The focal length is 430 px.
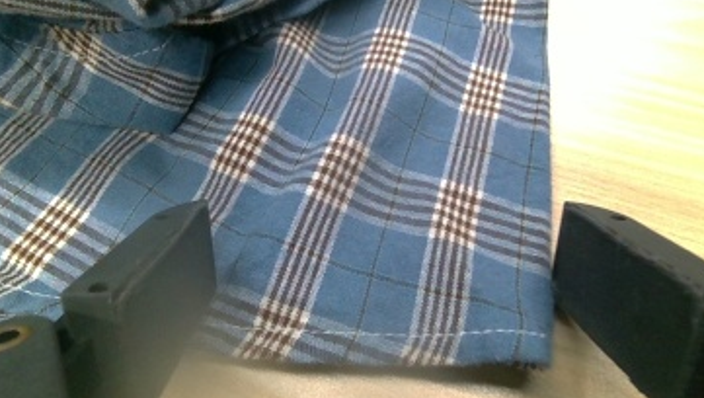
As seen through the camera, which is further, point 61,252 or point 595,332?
point 61,252

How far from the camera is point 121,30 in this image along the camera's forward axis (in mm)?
136

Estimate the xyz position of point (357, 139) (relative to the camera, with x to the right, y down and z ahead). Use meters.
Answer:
(0.002, -0.018, 0.127)

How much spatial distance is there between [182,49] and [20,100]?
57 mm

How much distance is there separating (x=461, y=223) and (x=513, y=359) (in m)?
0.037

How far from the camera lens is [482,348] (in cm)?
10.4

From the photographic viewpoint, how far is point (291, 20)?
0.503 feet

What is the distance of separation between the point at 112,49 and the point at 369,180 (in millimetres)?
94

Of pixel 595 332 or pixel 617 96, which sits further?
pixel 617 96

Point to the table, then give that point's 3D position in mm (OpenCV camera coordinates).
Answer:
(658, 82), at (100, -38, 139)

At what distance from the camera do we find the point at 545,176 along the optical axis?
0.407 ft

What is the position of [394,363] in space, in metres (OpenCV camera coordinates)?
(0.011, 0.041, 0.105)

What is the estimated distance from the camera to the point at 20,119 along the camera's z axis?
138mm

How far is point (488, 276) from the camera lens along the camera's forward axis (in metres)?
0.113

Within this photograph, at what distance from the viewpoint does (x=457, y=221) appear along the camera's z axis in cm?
11.9

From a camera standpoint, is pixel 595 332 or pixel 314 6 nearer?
pixel 595 332

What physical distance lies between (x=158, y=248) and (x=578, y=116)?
12.7 centimetres

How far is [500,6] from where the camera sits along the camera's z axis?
15.8 cm
